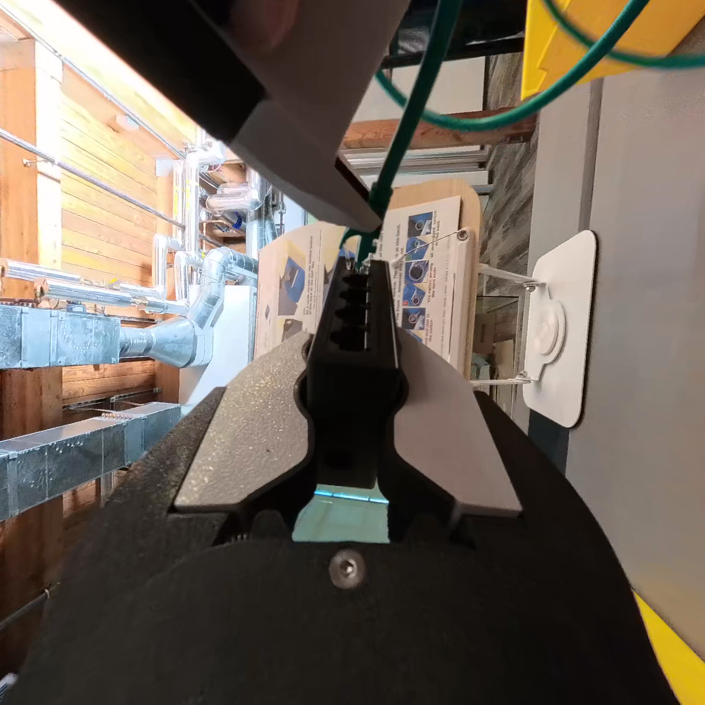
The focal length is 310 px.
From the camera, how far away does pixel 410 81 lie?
4374mm

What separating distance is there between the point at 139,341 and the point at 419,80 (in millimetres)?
2690

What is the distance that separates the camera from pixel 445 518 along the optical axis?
6.3 cm

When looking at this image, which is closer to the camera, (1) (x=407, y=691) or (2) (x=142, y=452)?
(1) (x=407, y=691)

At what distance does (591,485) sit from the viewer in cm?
31.0

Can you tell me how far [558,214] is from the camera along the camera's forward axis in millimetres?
423

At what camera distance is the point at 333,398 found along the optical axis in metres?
0.084

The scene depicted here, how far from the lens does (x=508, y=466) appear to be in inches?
2.78

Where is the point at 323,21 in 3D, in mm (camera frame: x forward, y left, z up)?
(67, 6, 72)

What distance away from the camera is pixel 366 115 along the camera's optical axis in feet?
14.564

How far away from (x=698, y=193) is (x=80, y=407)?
3.258 metres

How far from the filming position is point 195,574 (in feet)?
0.158

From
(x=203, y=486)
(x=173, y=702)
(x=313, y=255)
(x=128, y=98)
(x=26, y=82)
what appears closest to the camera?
(x=173, y=702)

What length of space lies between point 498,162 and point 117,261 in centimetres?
408.4

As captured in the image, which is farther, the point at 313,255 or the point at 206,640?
the point at 313,255

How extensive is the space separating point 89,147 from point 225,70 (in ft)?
11.411

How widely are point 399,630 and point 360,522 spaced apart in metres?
5.426

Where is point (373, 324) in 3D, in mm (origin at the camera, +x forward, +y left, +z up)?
(94, -7, 9)

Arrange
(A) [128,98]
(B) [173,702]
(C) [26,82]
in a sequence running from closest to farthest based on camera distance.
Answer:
1. (B) [173,702]
2. (C) [26,82]
3. (A) [128,98]

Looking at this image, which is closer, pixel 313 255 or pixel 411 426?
pixel 411 426

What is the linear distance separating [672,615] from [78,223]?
3374 mm

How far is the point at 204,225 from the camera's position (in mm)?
3504

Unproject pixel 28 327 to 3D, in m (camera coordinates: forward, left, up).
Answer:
(1.578, 1.657, 0.126)
